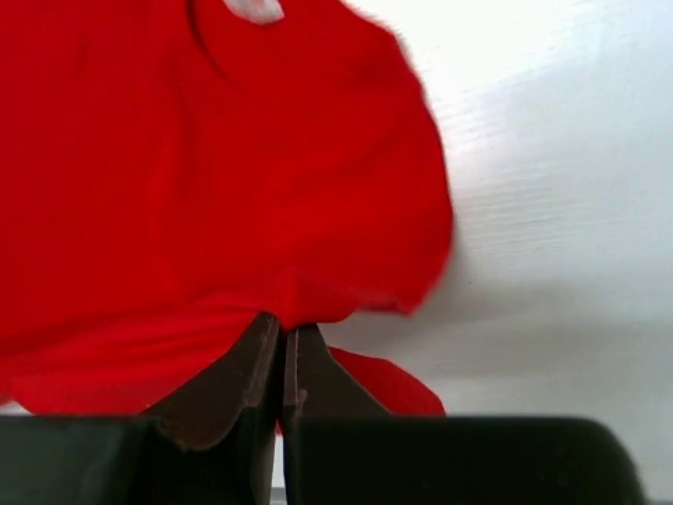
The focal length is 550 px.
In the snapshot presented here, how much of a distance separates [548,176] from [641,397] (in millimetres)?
129

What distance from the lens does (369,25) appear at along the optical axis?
0.293 meters

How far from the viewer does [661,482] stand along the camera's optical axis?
0.991 ft

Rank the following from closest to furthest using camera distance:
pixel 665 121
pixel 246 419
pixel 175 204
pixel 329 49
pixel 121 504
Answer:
pixel 121 504, pixel 246 419, pixel 665 121, pixel 329 49, pixel 175 204

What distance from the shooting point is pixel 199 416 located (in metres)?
0.077

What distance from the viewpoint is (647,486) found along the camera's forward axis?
30.5 cm

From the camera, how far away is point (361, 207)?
1.027ft

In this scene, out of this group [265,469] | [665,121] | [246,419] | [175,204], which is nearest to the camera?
[246,419]

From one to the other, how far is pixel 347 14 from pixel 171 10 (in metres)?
0.103

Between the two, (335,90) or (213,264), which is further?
(213,264)

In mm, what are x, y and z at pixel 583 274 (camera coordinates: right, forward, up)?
(129, 290, -11)

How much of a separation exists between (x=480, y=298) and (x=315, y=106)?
0.143 m

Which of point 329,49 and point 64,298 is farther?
point 64,298

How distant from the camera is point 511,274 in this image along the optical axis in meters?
0.301

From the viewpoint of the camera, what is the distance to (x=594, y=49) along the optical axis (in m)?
0.267

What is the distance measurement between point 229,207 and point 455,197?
0.135m

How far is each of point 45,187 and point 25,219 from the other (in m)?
0.031

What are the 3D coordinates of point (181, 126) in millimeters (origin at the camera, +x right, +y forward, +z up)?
(-95, 327, 76)

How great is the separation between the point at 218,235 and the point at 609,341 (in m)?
0.232

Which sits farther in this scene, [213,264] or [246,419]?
[213,264]

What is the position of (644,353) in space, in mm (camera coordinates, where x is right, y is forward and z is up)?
(161, 290, -53)

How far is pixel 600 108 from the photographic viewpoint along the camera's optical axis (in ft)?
0.892

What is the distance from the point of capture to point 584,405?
305mm
